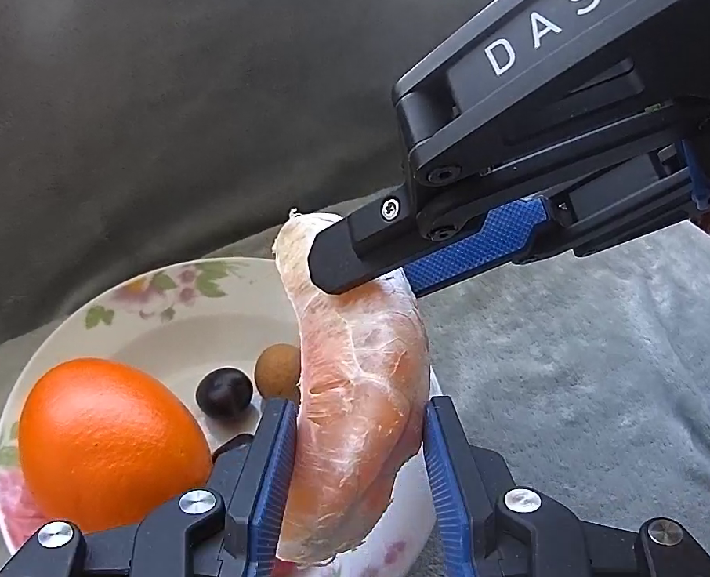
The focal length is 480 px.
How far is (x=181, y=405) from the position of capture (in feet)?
0.495

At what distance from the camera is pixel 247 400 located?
0.634ft

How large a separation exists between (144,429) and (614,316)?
0.794 feet

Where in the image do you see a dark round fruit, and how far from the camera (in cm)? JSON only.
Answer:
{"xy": [224, 392], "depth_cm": 18.7}

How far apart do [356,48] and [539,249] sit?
215 mm

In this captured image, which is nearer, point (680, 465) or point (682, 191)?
point (682, 191)

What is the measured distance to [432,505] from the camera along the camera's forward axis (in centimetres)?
14.3

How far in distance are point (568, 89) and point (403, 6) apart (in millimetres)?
273

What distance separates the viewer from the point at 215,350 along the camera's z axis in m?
0.218

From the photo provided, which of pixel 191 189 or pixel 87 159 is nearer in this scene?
pixel 87 159

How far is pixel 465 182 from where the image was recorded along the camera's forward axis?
9.3 centimetres

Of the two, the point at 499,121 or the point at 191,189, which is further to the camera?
the point at 191,189

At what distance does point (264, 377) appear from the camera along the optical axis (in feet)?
0.631

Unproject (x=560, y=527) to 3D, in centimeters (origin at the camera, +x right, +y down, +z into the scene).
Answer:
(3.4, 4.0, 6.8)

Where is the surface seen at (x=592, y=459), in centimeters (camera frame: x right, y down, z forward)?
(10.3, 7.4, 18.3)

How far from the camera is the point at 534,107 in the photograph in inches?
2.60

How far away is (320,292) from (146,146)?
17.3 centimetres

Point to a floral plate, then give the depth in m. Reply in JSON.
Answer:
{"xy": [150, 305], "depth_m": 0.216}

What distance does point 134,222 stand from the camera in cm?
26.6
